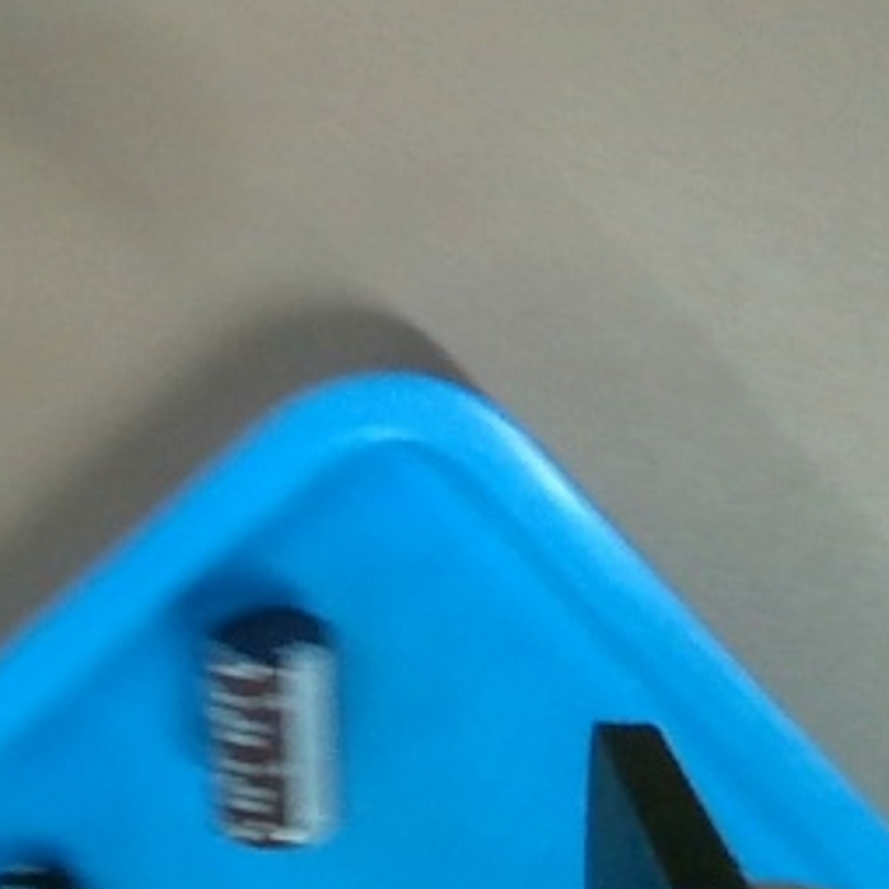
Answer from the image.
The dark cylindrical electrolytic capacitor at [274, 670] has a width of 1 inch.
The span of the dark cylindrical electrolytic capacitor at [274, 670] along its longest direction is 2 inches.
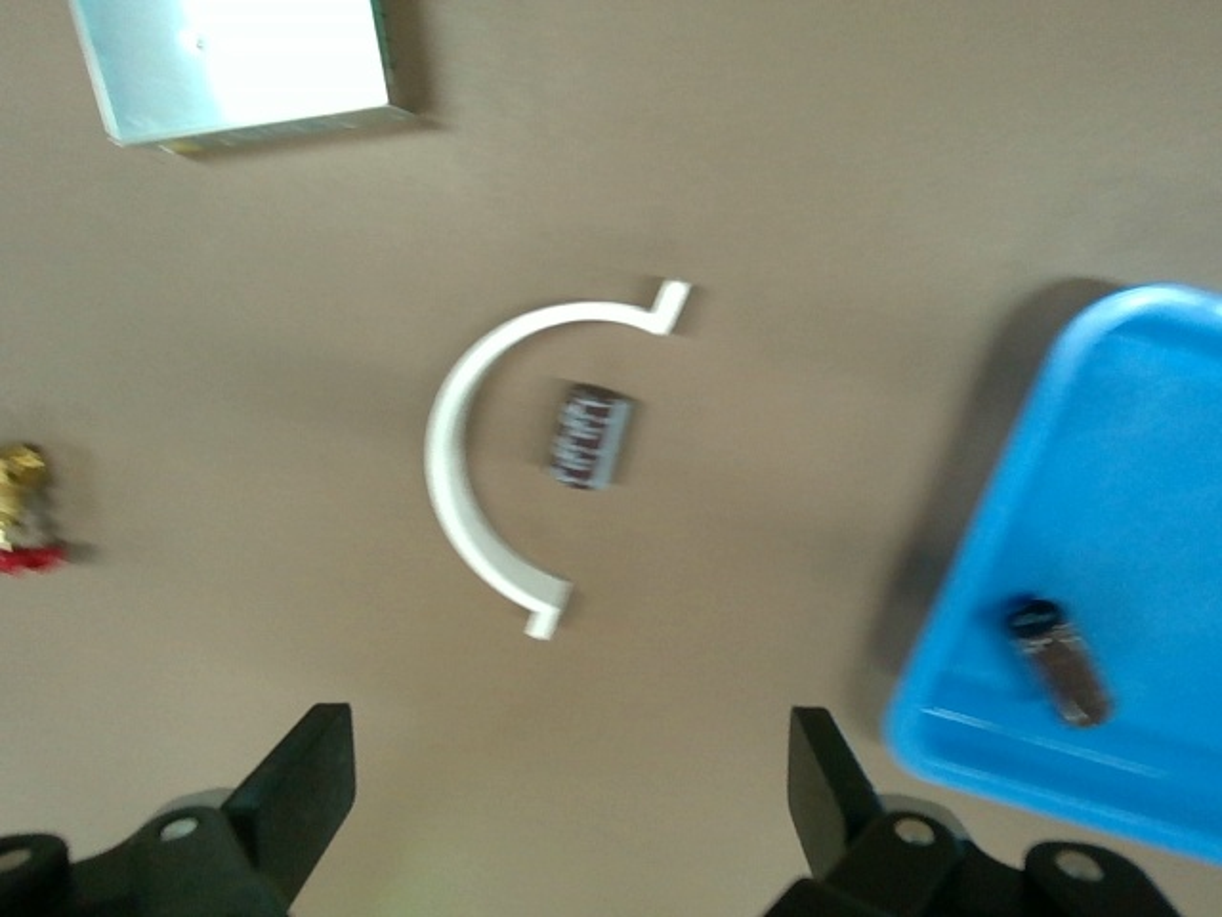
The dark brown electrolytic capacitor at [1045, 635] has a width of 1 inch.
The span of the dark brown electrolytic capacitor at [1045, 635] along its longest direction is 3 inches.
